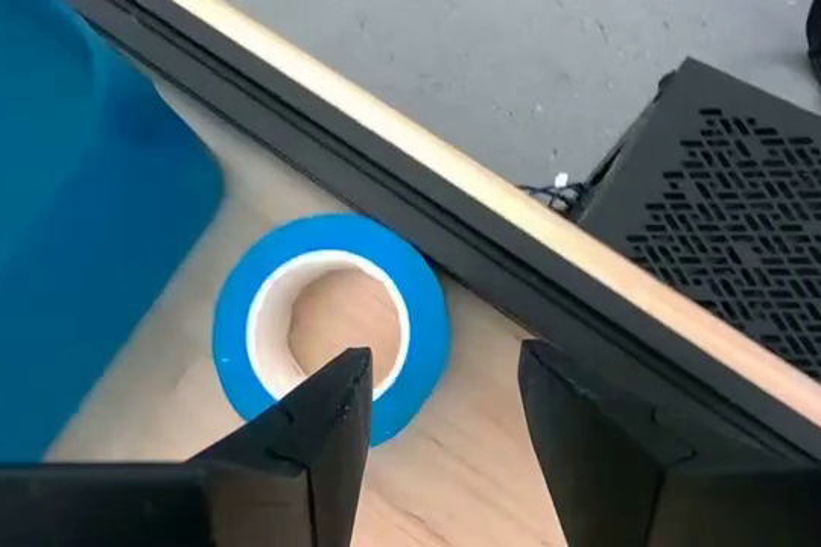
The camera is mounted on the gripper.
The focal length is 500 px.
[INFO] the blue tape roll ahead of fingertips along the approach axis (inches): 0.9
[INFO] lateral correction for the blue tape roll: left
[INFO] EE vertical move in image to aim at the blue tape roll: up
